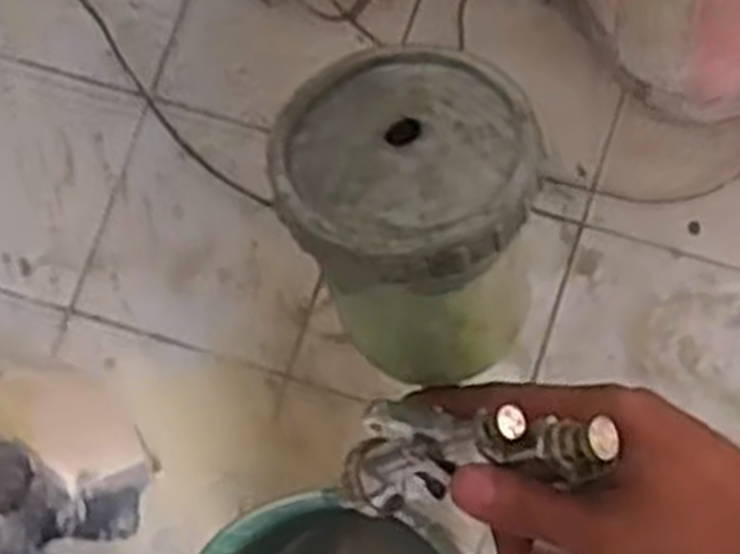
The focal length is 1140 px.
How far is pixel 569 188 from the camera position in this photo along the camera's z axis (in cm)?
143.6

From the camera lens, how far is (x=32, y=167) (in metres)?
1.597

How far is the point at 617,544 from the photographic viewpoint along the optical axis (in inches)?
15.35

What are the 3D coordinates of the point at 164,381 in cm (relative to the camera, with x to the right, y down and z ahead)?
(-25.1, 13.1, 145.7)

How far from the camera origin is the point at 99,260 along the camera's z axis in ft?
5.070

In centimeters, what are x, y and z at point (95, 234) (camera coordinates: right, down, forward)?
(-35.1, -5.2, 155.7)

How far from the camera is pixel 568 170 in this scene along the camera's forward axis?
1440 mm

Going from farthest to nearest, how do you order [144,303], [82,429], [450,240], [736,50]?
[144,303] → [736,50] → [82,429] → [450,240]

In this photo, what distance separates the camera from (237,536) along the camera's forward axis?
1.097 meters

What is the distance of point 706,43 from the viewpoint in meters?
1.284

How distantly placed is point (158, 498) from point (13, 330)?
0.289 meters

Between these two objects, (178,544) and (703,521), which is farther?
(178,544)

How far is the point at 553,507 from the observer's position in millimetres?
394

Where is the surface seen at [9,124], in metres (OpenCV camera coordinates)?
(-0.472, -0.199, 1.624)

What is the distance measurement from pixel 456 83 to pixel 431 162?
0.038 meters

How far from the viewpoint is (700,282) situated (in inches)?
54.57

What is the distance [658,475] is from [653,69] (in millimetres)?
1074

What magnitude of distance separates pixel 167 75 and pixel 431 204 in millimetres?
1278

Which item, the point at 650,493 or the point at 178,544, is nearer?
the point at 650,493

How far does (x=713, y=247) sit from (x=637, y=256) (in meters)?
0.111

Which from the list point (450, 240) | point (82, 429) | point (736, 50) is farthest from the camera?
point (736, 50)

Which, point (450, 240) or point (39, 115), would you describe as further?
point (39, 115)

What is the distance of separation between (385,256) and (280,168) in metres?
0.050
